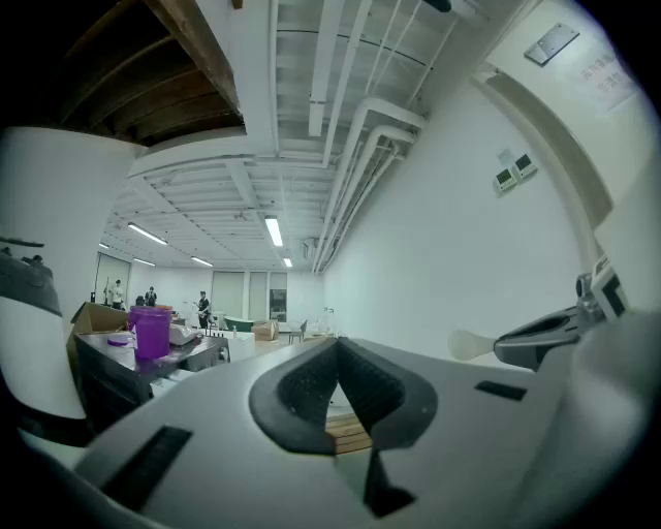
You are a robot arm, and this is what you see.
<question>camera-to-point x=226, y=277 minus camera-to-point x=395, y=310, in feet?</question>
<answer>10.7 feet</answer>
